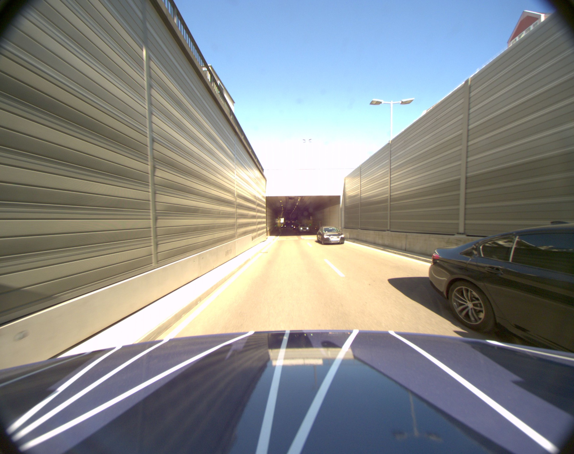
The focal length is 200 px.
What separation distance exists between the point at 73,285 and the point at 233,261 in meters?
6.76

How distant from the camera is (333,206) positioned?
25314 mm

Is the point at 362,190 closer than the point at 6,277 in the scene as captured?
No

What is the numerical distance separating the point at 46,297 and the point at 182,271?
2.66 m

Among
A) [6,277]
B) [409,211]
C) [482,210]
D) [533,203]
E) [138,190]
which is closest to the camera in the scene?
[6,277]

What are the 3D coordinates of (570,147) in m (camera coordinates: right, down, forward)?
(5.72, -1.65, 4.09)

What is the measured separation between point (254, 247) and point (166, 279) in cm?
1034

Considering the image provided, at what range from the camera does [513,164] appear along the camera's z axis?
508cm

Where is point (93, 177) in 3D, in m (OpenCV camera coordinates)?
(-2.65, -0.71, 2.74)

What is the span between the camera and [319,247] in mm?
14470

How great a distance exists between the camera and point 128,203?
10.9ft

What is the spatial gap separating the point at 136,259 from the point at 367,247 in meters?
12.3

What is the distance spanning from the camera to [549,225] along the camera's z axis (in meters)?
4.42

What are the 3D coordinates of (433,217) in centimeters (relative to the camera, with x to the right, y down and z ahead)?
(580, -47, 804)

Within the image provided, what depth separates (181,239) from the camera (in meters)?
4.94

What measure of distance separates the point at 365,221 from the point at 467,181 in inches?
352

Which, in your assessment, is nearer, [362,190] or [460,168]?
[460,168]

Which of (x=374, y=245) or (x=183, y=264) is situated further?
(x=374, y=245)

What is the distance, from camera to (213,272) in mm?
6818

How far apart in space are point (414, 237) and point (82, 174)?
1056 centimetres

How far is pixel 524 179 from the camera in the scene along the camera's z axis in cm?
488

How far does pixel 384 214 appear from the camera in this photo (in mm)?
12246

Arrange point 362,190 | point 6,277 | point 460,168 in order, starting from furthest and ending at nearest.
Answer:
point 362,190, point 460,168, point 6,277
